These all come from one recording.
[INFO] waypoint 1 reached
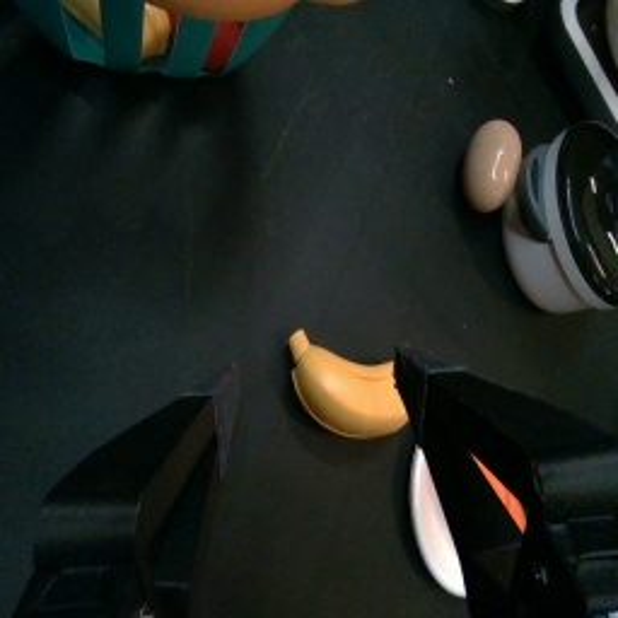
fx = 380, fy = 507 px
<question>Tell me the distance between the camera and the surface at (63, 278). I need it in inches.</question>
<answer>7.4 in</answer>
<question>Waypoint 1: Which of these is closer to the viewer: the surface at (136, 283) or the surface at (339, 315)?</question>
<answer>the surface at (136, 283)</answer>
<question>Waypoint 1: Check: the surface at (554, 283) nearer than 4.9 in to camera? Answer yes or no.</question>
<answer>no</answer>
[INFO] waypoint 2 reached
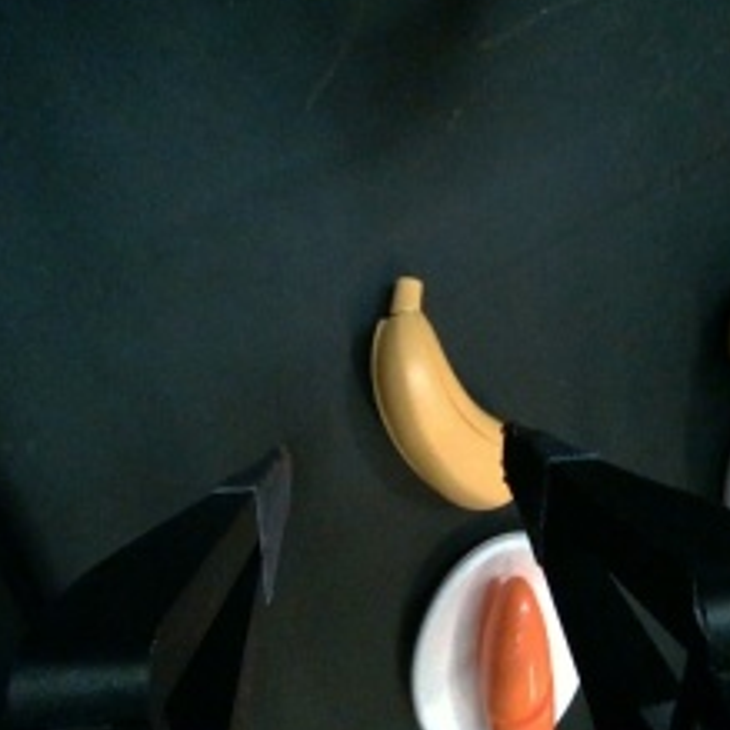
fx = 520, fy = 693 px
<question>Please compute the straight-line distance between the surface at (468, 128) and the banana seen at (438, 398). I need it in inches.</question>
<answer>3.4 in</answer>
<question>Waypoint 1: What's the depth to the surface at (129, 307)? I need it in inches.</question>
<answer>7.8 in</answer>
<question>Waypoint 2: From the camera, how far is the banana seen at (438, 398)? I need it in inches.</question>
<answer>8.2 in</answer>
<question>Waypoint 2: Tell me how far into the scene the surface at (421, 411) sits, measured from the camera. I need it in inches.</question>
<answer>8.2 in</answer>
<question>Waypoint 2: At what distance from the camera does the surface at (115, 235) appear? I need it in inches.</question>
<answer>8.1 in</answer>
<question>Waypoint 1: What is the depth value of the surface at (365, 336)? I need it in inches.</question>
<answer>9.7 in</answer>
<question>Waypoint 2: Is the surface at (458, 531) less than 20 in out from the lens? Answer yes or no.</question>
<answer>yes</answer>
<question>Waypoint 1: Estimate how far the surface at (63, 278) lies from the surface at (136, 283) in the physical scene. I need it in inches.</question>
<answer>1.3 in</answer>
